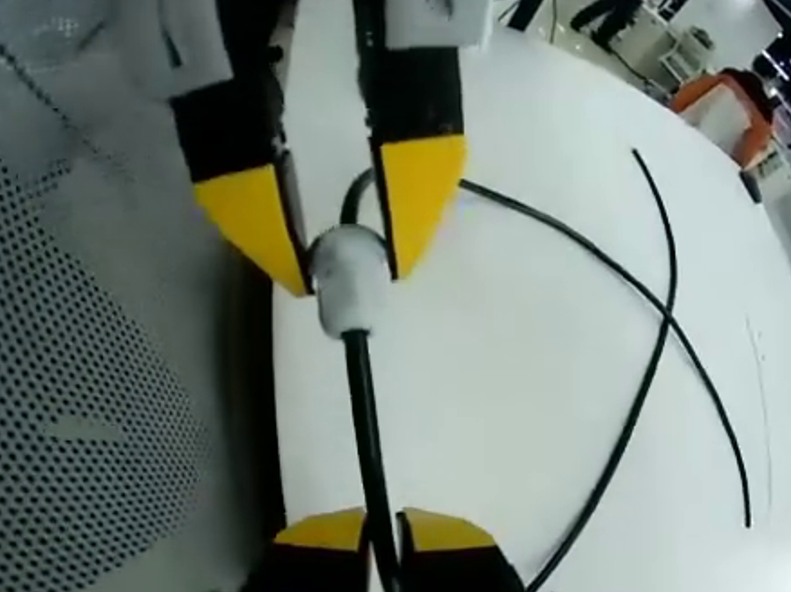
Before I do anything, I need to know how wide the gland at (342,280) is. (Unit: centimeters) 2.1
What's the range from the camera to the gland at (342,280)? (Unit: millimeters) 97
